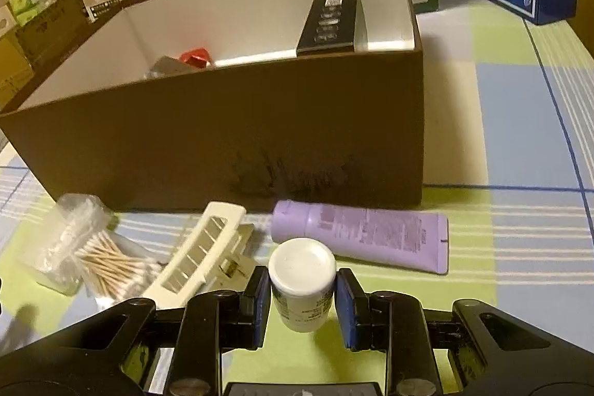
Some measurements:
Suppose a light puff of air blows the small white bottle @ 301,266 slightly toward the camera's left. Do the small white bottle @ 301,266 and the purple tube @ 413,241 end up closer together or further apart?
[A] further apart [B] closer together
A
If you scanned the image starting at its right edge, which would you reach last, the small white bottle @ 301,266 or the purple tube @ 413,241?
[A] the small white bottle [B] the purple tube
A
